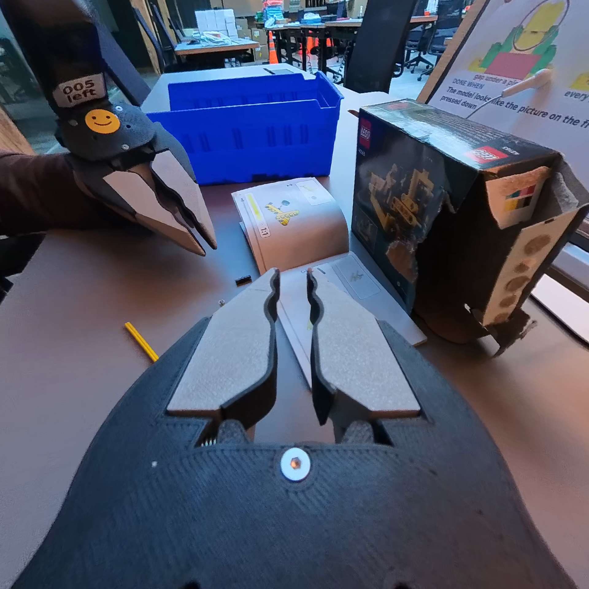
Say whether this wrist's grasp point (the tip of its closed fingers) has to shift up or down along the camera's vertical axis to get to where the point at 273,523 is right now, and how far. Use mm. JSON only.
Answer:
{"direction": "down", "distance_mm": 53}

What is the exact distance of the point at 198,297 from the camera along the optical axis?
9.42 inches

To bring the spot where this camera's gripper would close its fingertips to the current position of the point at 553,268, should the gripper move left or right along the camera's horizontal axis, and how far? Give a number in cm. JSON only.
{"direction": "right", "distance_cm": 16.3}

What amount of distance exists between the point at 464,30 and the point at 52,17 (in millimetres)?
314

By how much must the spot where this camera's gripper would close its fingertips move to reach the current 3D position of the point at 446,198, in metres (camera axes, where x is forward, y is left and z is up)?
(-0.014, -0.086, 0.039)

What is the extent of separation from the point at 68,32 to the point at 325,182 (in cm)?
29.9

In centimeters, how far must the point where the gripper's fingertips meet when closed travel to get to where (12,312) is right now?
28.6

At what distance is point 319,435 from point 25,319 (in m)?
0.29

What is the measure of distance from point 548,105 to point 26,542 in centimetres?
41.3

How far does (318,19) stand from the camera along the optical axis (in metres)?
3.66

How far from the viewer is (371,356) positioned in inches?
3.12

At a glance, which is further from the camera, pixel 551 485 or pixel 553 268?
pixel 553 268

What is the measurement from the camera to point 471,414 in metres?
0.06

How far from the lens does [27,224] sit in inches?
12.57

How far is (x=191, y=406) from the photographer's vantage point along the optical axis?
6.4 centimetres

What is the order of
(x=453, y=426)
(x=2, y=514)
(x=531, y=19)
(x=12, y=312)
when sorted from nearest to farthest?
(x=453, y=426), (x=2, y=514), (x=531, y=19), (x=12, y=312)

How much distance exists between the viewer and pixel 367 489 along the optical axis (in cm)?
4.6

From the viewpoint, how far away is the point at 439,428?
0.06m

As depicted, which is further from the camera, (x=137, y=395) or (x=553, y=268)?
(x=553, y=268)

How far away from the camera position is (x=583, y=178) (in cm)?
15.5

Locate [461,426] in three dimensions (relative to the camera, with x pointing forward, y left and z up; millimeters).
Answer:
(61, -41, -32)

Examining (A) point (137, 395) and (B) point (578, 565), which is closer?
(A) point (137, 395)

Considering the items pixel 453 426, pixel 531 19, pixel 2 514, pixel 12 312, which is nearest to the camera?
pixel 453 426

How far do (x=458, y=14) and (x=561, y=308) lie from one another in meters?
5.80

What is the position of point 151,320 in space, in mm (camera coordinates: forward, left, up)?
(223, 130, -24)

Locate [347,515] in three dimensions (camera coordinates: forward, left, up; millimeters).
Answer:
(43, -9, -39)

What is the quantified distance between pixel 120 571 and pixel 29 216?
1.418 ft
